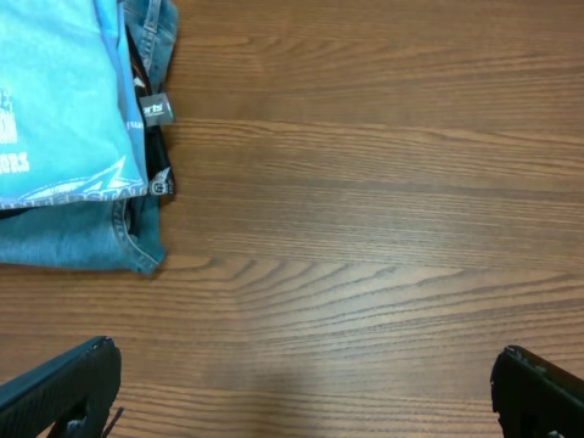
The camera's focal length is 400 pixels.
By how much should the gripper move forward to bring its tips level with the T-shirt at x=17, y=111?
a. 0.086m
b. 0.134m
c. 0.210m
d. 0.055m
c.
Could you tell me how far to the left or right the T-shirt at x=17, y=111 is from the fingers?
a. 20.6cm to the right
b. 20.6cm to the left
b.
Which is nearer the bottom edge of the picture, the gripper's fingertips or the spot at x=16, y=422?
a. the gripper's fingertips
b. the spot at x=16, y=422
b.
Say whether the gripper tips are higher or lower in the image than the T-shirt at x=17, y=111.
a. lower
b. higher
a.
